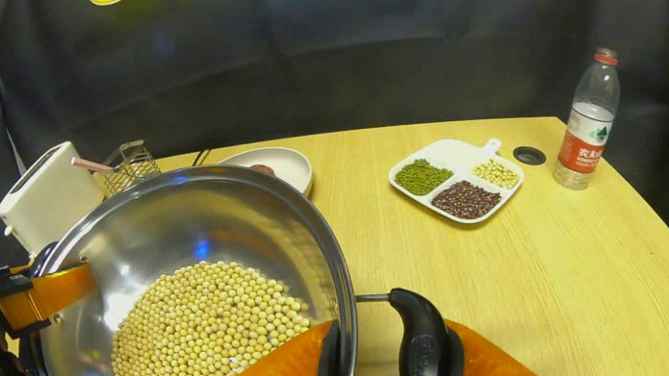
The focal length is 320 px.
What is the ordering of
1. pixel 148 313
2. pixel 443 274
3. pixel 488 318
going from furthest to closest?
1. pixel 443 274
2. pixel 488 318
3. pixel 148 313

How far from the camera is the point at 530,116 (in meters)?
0.548

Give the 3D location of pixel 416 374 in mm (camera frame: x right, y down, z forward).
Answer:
(26, 77, 90)

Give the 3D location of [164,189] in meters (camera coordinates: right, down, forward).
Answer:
(-0.149, 0.001, 0.239)

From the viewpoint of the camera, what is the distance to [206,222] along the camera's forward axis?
24.3 centimetres

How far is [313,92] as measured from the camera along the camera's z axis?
0.578m

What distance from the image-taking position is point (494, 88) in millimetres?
524

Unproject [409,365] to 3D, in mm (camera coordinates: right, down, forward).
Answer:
(25, 75, 95)

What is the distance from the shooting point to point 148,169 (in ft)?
1.745

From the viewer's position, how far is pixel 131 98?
1.979 feet

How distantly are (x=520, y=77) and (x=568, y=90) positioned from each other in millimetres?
129

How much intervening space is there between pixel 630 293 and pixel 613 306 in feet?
0.106

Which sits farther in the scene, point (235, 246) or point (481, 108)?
point (481, 108)

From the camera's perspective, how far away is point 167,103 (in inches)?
24.27

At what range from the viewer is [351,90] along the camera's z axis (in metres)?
0.568

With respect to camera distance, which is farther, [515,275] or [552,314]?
[515,275]

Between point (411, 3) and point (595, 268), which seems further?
point (411, 3)

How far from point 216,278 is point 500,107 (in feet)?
1.973

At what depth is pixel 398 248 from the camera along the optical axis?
0.332m

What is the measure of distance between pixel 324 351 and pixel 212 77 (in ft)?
2.043

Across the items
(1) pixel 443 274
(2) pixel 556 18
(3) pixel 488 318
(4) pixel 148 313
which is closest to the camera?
(4) pixel 148 313

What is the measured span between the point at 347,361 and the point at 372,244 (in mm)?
242

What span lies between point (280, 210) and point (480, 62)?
20.36 inches
